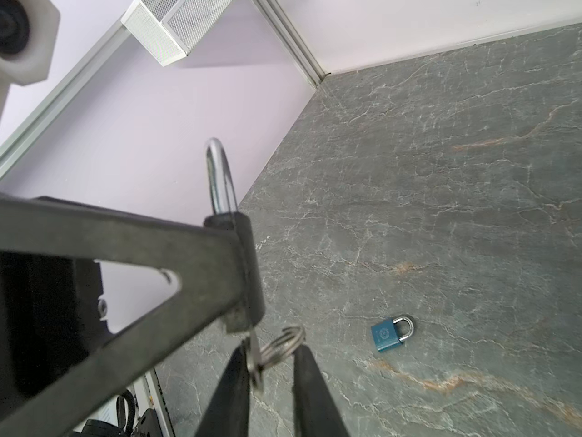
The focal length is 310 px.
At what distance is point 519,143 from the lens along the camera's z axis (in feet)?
1.176

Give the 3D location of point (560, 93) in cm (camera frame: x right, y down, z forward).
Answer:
(30.5, -13.4, 35.8)

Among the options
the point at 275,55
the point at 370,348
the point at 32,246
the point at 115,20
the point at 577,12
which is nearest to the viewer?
the point at 32,246

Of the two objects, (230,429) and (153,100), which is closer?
(230,429)

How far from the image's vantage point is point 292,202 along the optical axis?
1.870 ft

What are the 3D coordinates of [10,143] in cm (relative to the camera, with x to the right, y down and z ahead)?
(-46.2, -11.5, 46.4)

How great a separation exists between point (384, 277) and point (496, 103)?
0.257m

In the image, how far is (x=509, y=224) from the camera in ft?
1.060

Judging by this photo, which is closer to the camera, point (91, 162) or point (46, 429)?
point (46, 429)

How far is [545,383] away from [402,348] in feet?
0.352

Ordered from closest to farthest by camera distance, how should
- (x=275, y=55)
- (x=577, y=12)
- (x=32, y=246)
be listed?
(x=32, y=246)
(x=577, y=12)
(x=275, y=55)

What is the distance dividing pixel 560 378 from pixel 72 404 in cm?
31.4

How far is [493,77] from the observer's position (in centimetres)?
42.9

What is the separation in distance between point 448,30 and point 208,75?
1.553 feet

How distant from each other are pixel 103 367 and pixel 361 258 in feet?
1.211

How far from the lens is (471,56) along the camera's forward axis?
0.476 metres

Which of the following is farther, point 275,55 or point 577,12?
point 275,55

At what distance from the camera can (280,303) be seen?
45.9cm

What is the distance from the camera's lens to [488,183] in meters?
0.358

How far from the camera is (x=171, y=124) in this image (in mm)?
627

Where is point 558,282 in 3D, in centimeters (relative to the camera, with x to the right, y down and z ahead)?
(22.2, 4.8, 27.7)

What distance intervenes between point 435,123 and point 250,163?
0.423 meters

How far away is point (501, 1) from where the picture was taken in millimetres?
446
